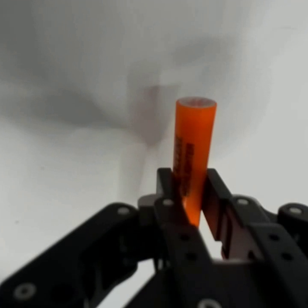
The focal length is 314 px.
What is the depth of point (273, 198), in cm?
26.9
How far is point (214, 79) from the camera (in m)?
0.19
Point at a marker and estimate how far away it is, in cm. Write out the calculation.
Position in the image: (195, 136)
Edge pixels: (174, 158), (207, 163)
Apparent size = sqrt((207 - 174)^2 + (163 - 158)^2) = 33 px
Real size ≈ 1.6 cm
Distance from the camera = focal length * real size / apparent size = 314 * 1.6 / 33 = 15.2 cm
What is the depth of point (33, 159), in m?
0.19
